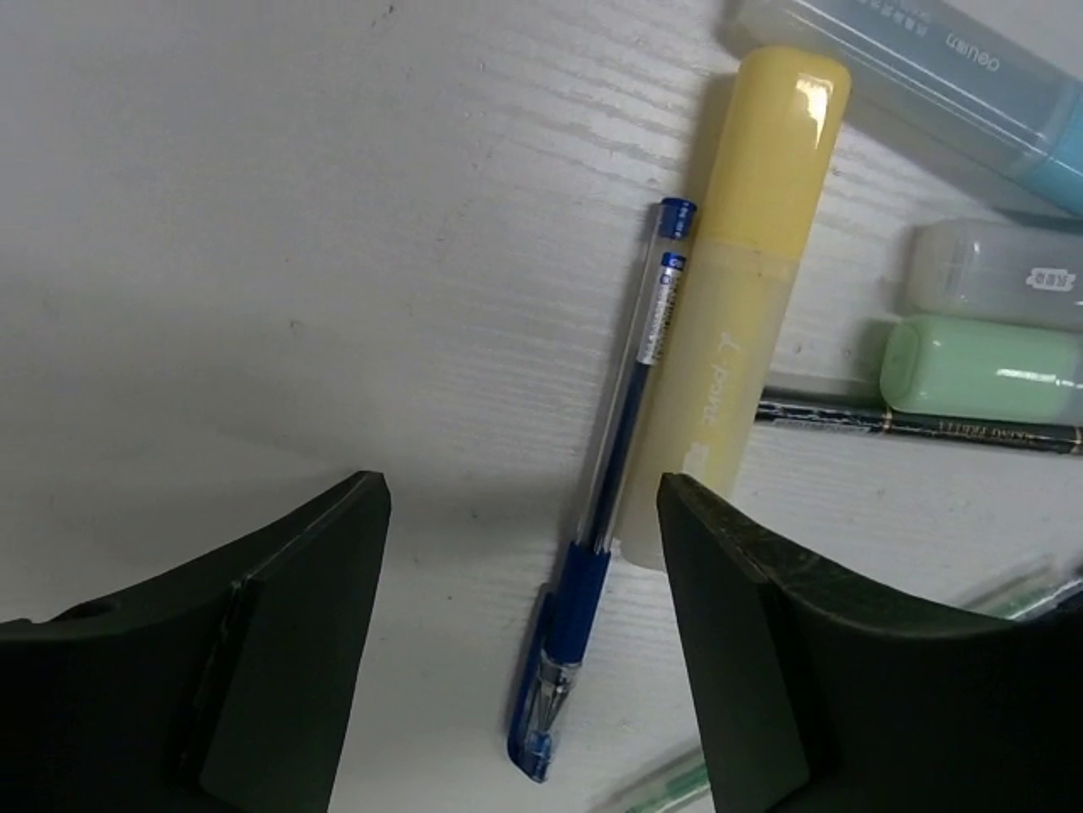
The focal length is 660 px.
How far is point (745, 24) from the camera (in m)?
0.145
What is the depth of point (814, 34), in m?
0.143
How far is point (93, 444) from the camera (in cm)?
14.3
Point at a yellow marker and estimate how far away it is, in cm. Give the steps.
Location: (791, 94)
Edges: (659, 568), (803, 50)
Size in pixels = √((803 − 659)² + (568 − 50)²) = 538 px
Physical size ≈ 12.0 cm
Depth = focal length × physical size / size in pixels = 660 × 12.0 / 538 = 14.7 cm
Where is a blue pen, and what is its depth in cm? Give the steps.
Location: (566, 619)
Edges: (523, 770), (682, 201)
Size in pixels = √((682 − 523)² + (770 − 201)²) = 591 px
Physical size ≈ 14.6 cm
Depth = focal length × physical size / size in pixels = 660 × 14.6 / 591 = 16.3 cm
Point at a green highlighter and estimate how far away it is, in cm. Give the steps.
Location: (953, 368)
Edges: (979, 417), (989, 321)
Size in pixels = √((989 − 979)² + (417 − 321)²) = 97 px
Physical size ≈ 2.3 cm
Depth = focal length × physical size / size in pixels = 660 × 2.3 / 97 = 15.6 cm
